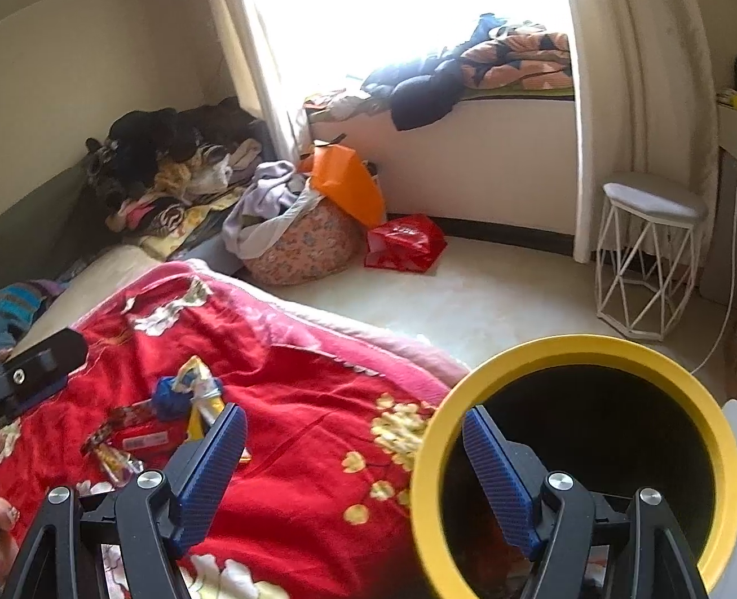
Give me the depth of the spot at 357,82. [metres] About 1.702 m.
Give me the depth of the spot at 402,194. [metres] About 1.656 m.
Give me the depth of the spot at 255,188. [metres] About 1.473 m.
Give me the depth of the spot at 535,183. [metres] About 1.212 m.
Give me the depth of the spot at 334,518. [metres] About 0.211 m.
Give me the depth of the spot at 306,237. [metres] About 1.462 m.
